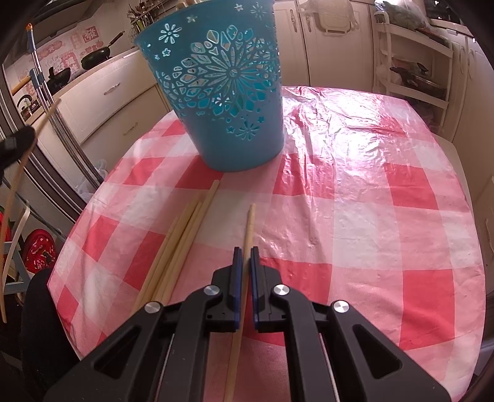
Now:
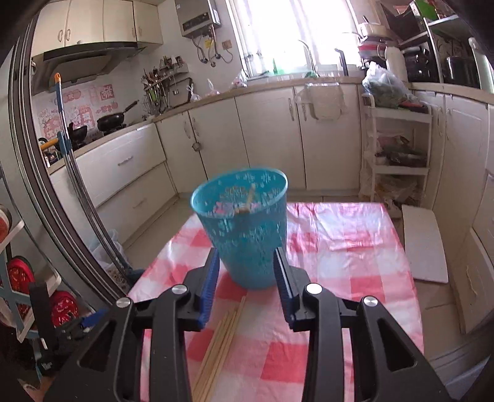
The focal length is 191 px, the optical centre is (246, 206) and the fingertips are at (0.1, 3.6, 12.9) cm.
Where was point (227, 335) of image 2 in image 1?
[183, 238]
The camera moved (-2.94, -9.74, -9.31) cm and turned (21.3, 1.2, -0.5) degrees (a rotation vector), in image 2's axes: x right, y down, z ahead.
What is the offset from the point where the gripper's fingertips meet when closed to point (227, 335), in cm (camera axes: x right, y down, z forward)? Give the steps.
In image 1: (183, 238)
Lens distortion: noticeable, but triangulation still works here
Corrected for the turn = (183, 238) rotated by (-21.3, -1.2, 0.5) degrees = (168, 320)
Disparity in x = 168 - 227 = -59 px
Pixels from centre = 168 - 246 = -78 px
Depth = (focal length * move right - pixels from centre * move ahead) / disparity = (191 * (-2.94) - (-78) * (-9.31)) / (-59) = (-561.54 - 726.18) / (-59) = -1287.72 / (-59) = 21.8 cm
Right of the camera: about -2.8 cm
Down from the camera: about 17.7 cm
Offset = (right, down, depth) - fingertips = (-2.8, 17.7, 21.8) - (0.1, 3.6, 12.9) = (-2.9, 14.1, 8.9) cm
Is that point where the fingertips would close? no
